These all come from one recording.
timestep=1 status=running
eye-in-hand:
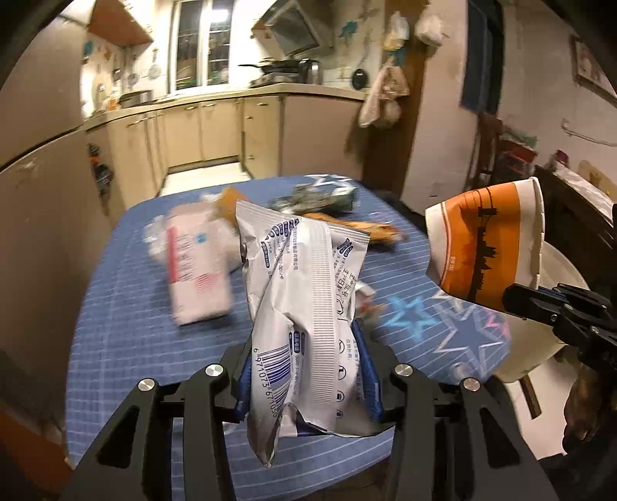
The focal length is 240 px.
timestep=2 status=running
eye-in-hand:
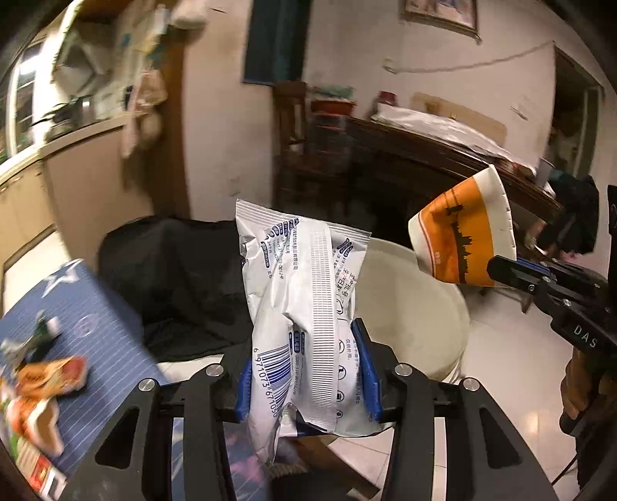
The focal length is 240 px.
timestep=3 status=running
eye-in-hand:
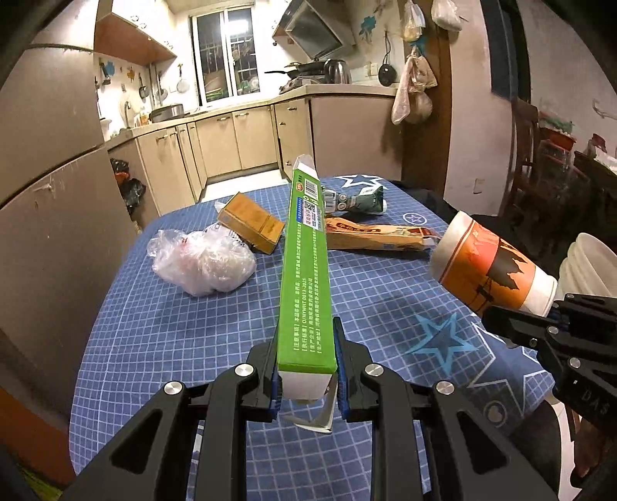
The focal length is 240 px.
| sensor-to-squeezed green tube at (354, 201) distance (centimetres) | 32.3 |
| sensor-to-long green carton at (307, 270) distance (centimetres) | 11.2 |
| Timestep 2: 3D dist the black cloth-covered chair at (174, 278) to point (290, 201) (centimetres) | 114.7 |
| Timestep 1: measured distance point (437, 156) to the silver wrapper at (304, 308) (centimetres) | 137.1 |
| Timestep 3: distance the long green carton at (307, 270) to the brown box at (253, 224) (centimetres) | 21.8 |
